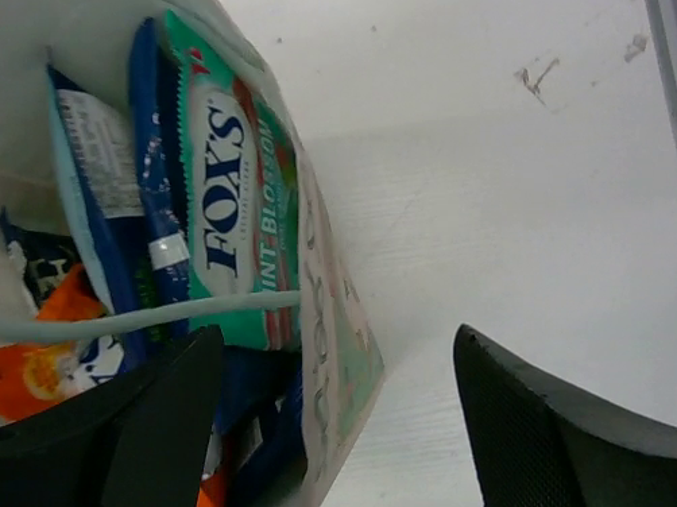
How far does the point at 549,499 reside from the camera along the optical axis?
7.8 centimetres

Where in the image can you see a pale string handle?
(60, 329)

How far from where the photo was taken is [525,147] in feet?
1.343

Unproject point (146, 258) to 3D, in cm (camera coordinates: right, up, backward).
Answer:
(-8.0, -0.2, -22.0)

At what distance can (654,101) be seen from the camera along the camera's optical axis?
1.330 ft

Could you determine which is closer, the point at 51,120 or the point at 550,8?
the point at 51,120

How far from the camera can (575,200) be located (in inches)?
15.96

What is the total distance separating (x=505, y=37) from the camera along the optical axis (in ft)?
1.358

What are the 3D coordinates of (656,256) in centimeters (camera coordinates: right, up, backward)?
(24.2, -0.3, -40.0)

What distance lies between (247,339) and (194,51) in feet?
0.413

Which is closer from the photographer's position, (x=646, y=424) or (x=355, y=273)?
(x=646, y=424)

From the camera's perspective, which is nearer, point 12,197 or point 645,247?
point 12,197

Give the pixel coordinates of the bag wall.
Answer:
(349,321)

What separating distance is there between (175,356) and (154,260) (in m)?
0.112

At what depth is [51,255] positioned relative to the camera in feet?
0.822

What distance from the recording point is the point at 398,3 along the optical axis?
0.420 m

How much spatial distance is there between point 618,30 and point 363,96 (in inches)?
8.02

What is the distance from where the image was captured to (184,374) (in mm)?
110

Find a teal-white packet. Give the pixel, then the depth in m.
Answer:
[228, 185], 0.235 m

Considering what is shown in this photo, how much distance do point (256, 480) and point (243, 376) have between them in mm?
48
